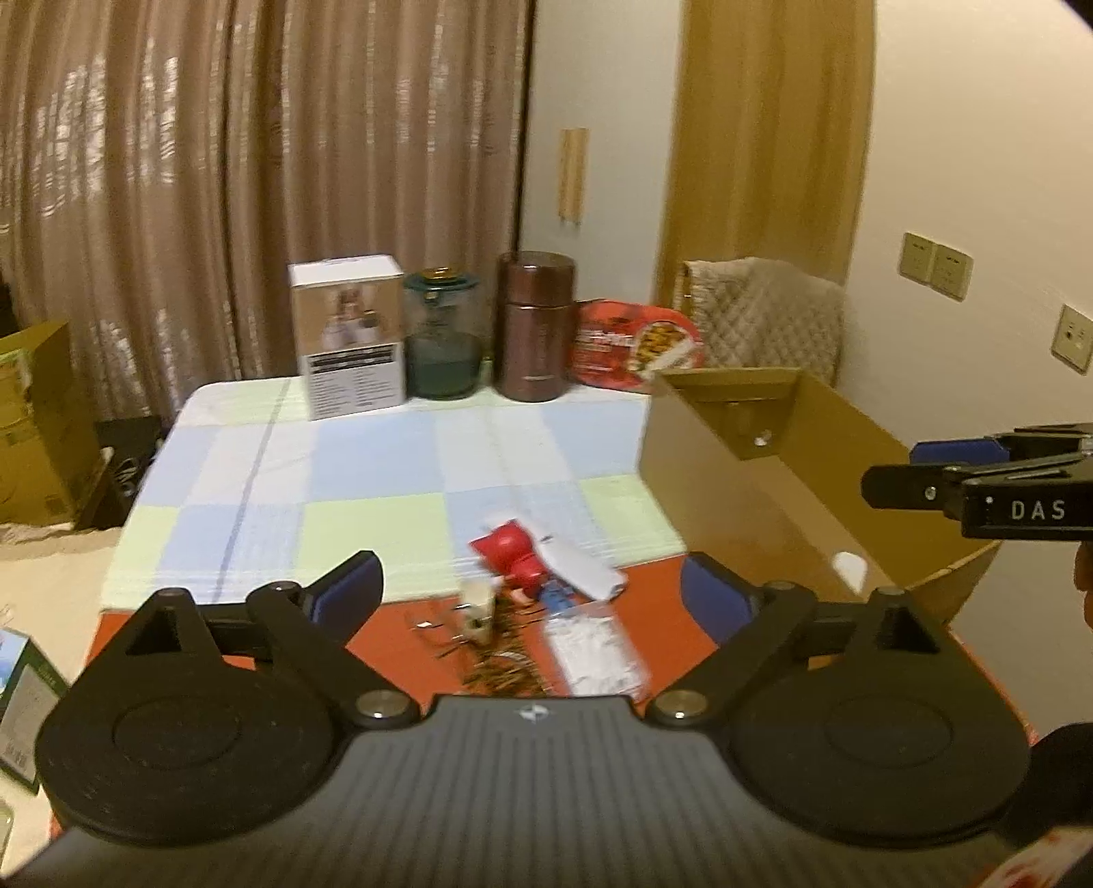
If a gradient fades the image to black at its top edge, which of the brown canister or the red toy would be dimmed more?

the brown canister

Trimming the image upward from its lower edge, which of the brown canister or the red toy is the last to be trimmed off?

the brown canister

